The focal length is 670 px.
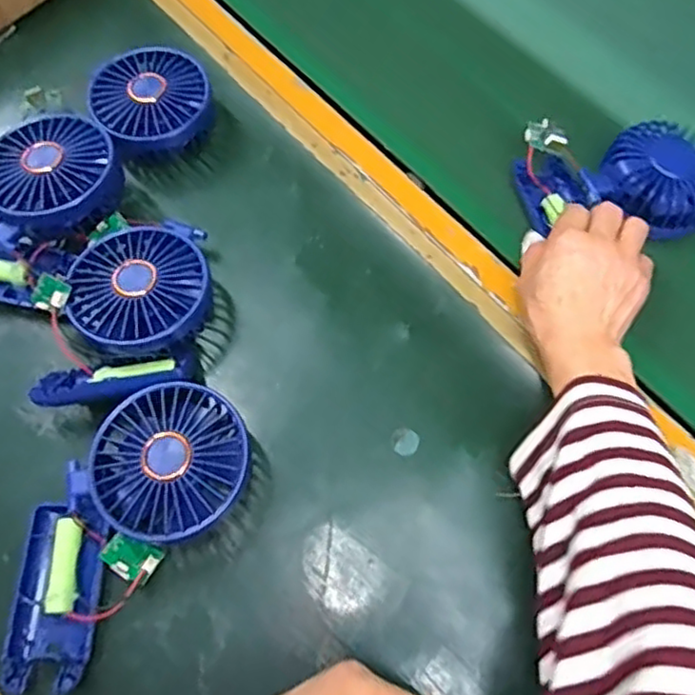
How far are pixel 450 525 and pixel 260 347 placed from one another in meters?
0.167

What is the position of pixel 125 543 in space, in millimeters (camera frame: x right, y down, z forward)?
(-126, 109, 400)

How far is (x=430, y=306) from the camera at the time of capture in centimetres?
45.8

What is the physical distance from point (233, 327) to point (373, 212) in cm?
13.0

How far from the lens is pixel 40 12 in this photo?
0.575 m

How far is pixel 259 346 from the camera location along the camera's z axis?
18.06 inches

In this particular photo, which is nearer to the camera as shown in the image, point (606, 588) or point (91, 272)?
point (606, 588)

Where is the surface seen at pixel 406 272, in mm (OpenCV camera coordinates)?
(41, -53, 467)

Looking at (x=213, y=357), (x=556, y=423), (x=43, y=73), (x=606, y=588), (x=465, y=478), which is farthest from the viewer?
(x=43, y=73)

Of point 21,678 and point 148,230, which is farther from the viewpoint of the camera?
point 148,230

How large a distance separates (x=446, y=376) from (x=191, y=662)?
0.714 feet

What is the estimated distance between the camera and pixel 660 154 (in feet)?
1.519

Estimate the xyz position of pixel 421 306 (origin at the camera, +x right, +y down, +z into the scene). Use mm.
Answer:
(51, -29, 459)

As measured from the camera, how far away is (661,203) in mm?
457

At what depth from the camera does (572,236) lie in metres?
0.414

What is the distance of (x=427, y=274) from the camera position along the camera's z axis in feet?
1.528

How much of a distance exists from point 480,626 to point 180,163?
0.382 meters

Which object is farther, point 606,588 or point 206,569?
point 206,569

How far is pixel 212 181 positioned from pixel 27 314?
6.40 inches

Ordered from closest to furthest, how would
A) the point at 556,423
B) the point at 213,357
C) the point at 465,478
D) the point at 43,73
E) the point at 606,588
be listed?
the point at 606,588
the point at 556,423
the point at 465,478
the point at 213,357
the point at 43,73

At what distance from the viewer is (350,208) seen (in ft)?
1.597

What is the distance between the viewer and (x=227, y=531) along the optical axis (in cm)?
41.0

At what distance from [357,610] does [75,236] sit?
30.3 centimetres
